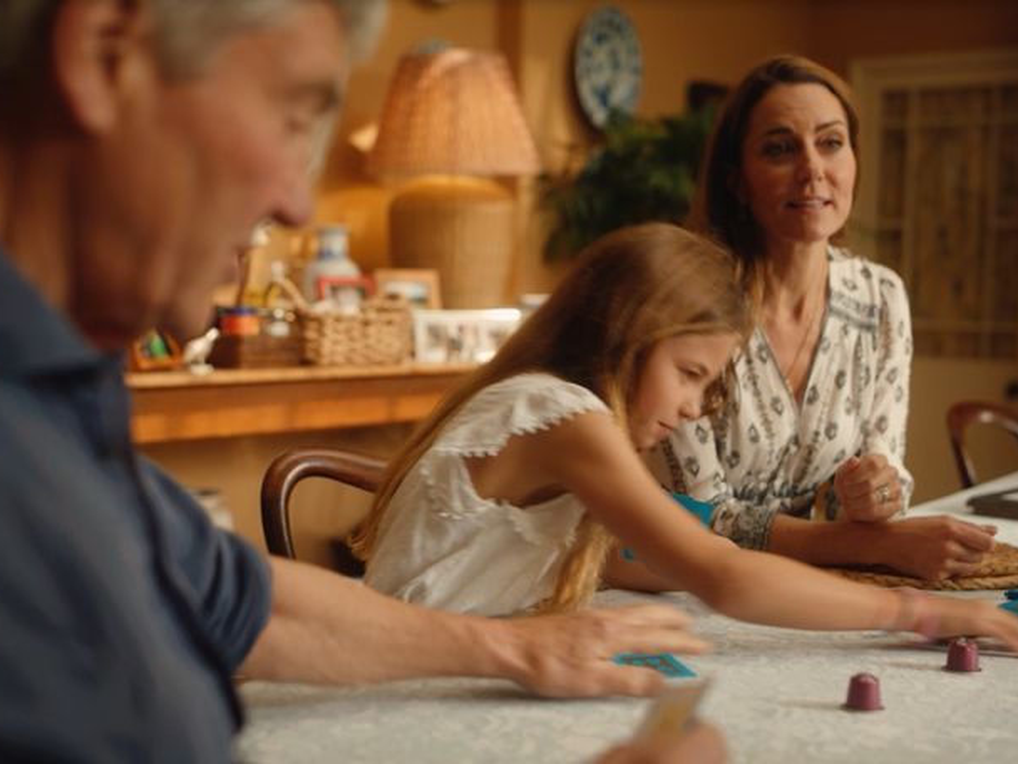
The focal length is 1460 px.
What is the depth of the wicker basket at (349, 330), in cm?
371.5
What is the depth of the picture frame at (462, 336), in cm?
406.6
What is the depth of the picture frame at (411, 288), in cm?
407.4
